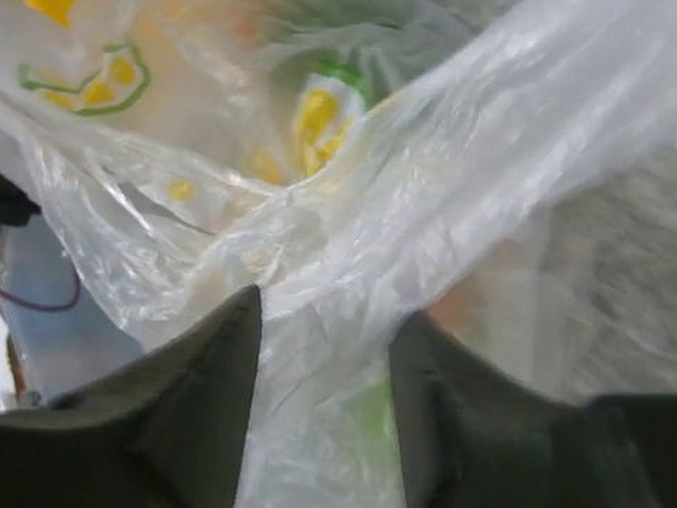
the surface at [527, 473] camera depth (millimeters) ... 44
Euclidean the surface at [242, 343]–the surface at [189, 353] (millimeters) ... 20
the surface at [36, 399]/the surface at [189, 353] farther from lens ... surface at [36, 399]
